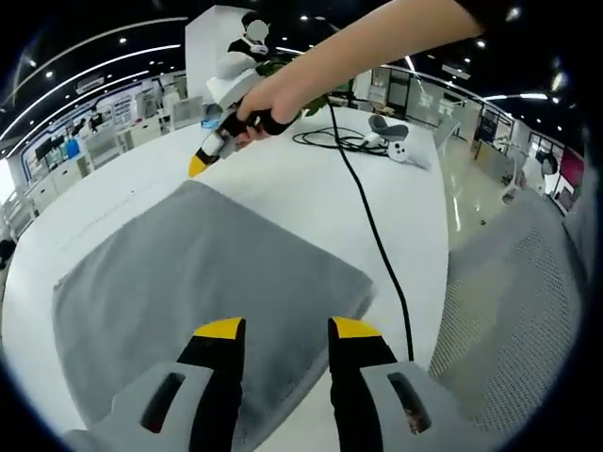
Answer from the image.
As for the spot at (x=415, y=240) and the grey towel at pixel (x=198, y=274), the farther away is the spot at (x=415, y=240).
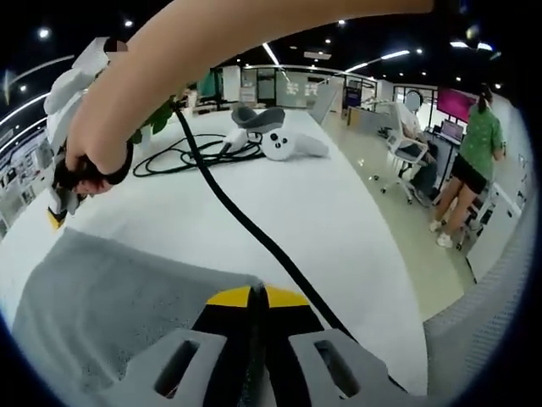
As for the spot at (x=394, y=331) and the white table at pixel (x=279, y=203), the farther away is the white table at pixel (x=279, y=203).
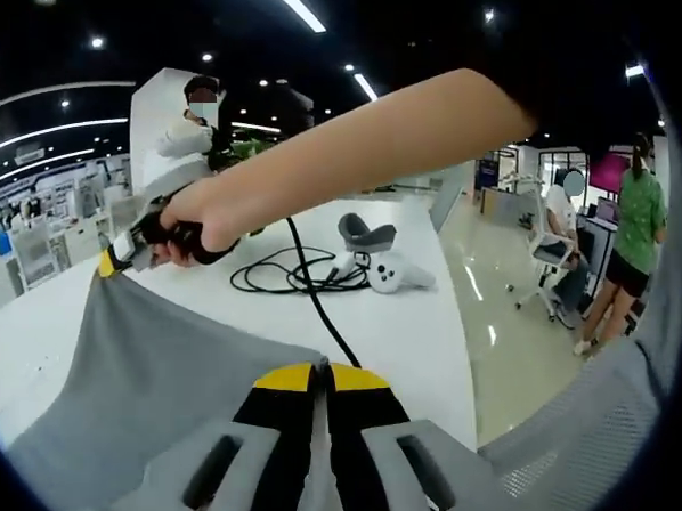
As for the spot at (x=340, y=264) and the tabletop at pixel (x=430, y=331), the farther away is the spot at (x=340, y=264).
